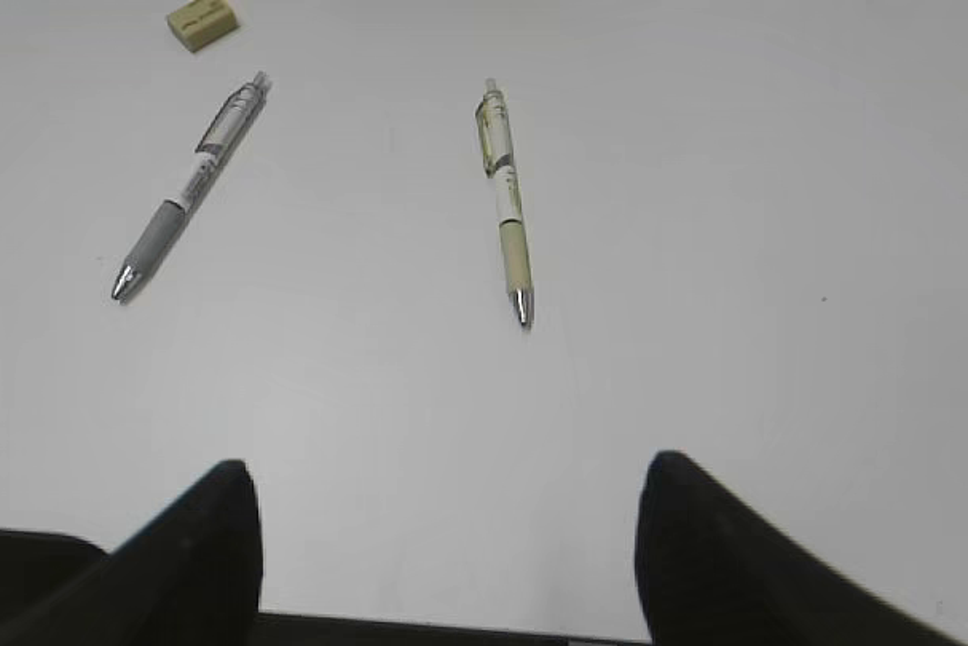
### Turn this picture through a full turn: is the eraser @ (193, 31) then on the right or left of it?
left

### From the camera's perspective, should a hand pushing the eraser sideways toward the gripper start on its left or right side?
left

